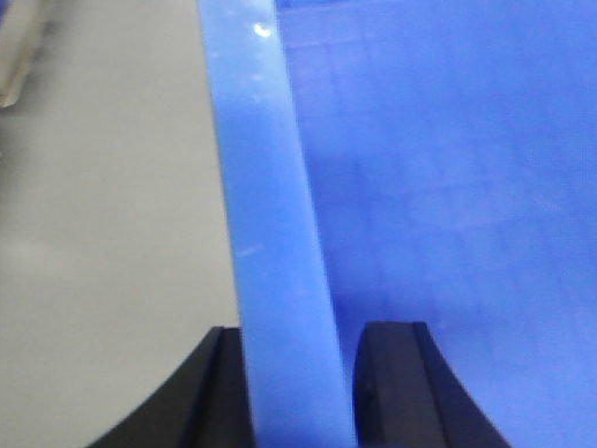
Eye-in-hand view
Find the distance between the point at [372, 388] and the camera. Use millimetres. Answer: roughly 91 mm
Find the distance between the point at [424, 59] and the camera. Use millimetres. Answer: roughly 295 mm
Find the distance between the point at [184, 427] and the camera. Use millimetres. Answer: roughly 78 mm
